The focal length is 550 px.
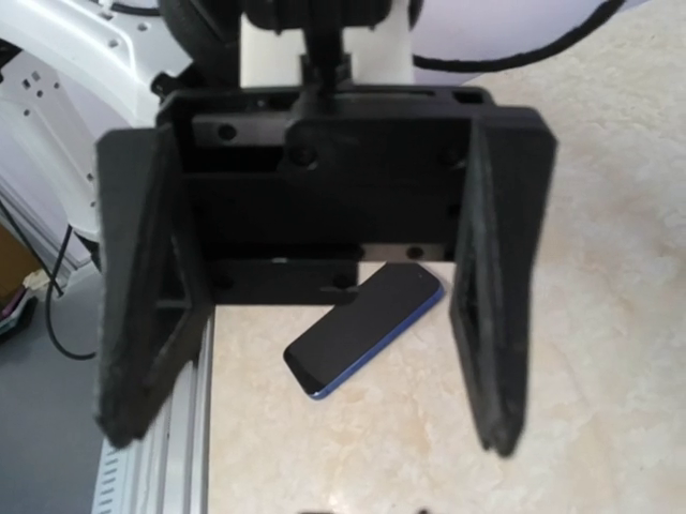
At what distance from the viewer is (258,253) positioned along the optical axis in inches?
6.61

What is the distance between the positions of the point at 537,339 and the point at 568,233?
0.107 metres

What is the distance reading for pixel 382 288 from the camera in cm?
48.3

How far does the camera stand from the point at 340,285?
171mm

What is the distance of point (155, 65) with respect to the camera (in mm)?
261

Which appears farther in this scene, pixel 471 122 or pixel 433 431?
pixel 433 431

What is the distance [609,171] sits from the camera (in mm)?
464

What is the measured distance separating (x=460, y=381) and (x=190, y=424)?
254mm

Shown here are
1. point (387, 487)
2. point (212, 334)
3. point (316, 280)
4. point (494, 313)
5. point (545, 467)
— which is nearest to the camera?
point (494, 313)

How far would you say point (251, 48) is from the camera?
15.2cm

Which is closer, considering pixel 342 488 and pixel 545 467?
pixel 545 467

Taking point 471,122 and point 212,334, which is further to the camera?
point 212,334

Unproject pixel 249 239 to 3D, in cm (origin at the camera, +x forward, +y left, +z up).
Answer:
(16.8, 2.7, 0.6)

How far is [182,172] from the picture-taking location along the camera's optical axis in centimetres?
15.4

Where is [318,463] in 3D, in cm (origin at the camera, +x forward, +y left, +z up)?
(40.0, 1.4, -15.6)

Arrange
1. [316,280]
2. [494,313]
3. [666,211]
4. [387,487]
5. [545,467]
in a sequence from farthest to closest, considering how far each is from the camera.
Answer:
[666,211] > [387,487] > [545,467] > [316,280] > [494,313]

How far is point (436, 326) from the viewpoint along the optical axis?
0.439 metres

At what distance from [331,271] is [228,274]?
3.2 centimetres

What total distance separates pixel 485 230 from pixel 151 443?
465mm

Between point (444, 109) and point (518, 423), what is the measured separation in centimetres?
8.1

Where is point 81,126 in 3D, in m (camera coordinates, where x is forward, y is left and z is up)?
(0.446, 0.224, 0.114)

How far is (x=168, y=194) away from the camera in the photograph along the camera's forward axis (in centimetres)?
13.7

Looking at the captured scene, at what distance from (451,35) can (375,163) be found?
622 mm
